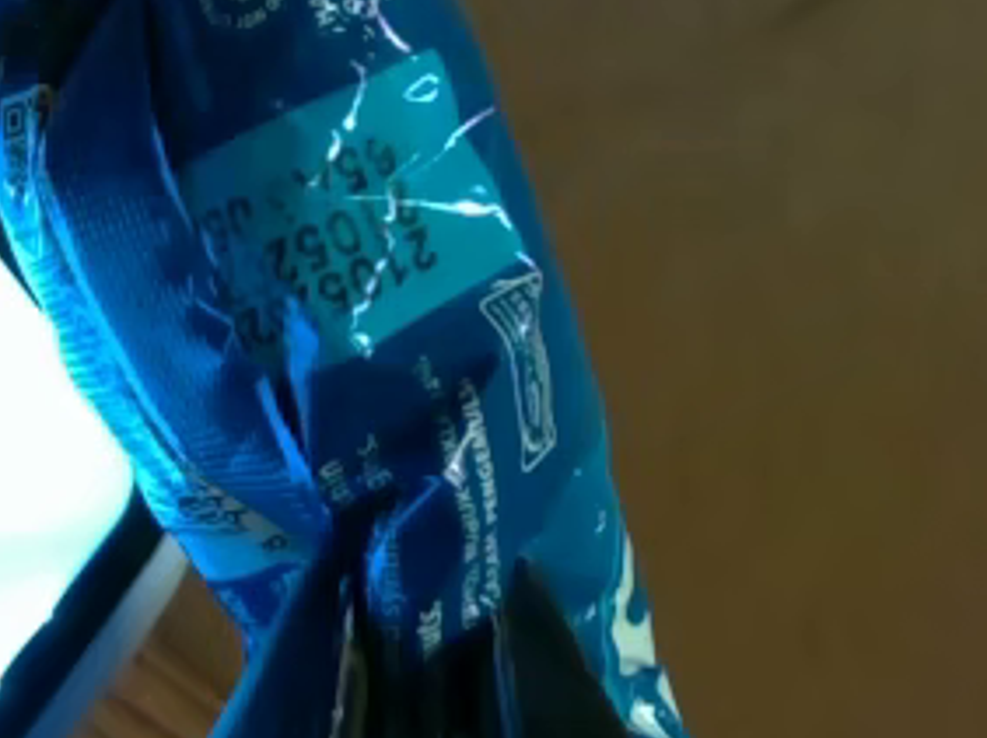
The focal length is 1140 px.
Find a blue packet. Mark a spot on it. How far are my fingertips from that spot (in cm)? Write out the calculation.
Where the fingertips would meet: pixel (417, 621), depth ≈ 9.5 cm
Blue packet: pixel (271, 215), depth ≈ 8.4 cm
Forward = object depth − fingertip depth = 8.4 − 9.5 = -1.1 cm
Right of the fingertips ≈ -1.1 cm
Down from the fingertips ≈ -3.4 cm
Distance = √(forward² + right² + down²) = √((-1.1)² + (-1.1)² + (-3.4)²) = 3.7 cm
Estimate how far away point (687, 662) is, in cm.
26.1
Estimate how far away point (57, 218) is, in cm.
9.0
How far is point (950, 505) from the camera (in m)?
0.23
